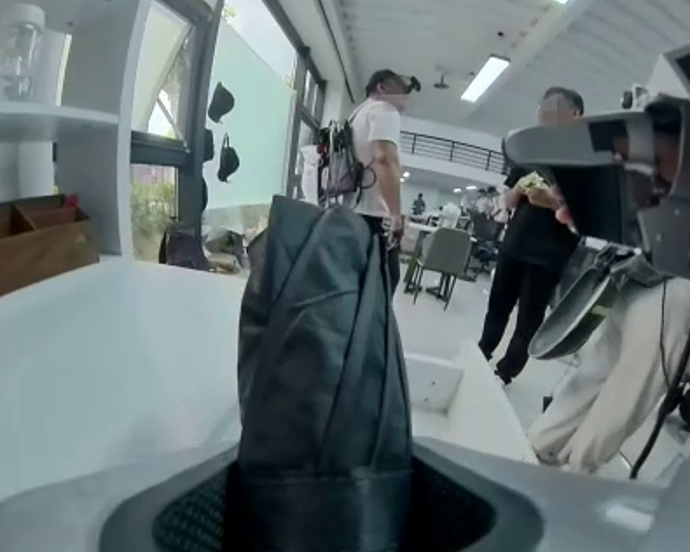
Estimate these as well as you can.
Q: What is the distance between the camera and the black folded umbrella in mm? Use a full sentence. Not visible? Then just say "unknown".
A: The depth of the black folded umbrella is 82 mm.
